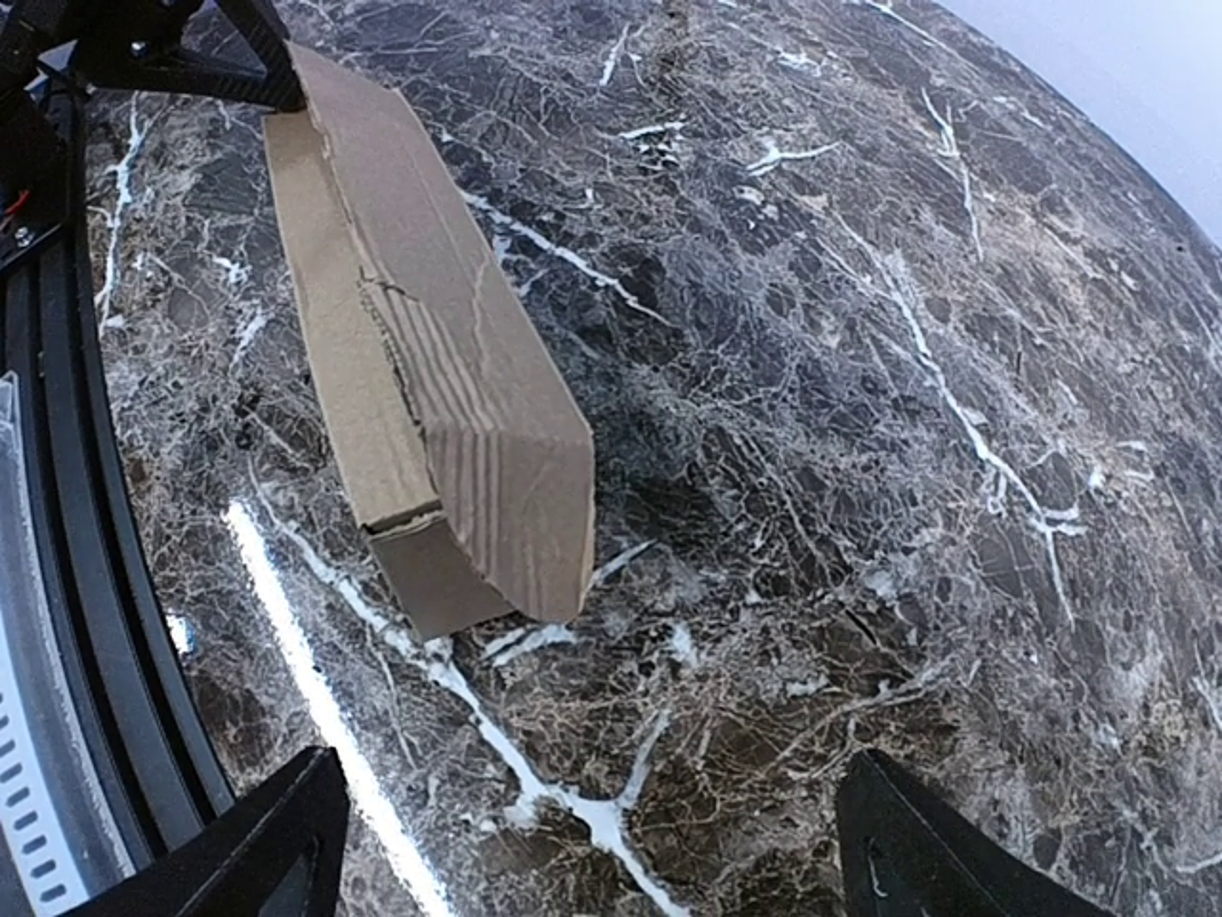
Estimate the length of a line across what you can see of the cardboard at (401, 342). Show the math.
Real size ≈ 5.2 cm
Edge pixels: (314, 371), (520, 305)
Apparent size = √((520 − 314)² + (371 − 305)²) = 216 px
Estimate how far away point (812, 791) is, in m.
0.197
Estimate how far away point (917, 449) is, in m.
0.253
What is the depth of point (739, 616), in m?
0.224
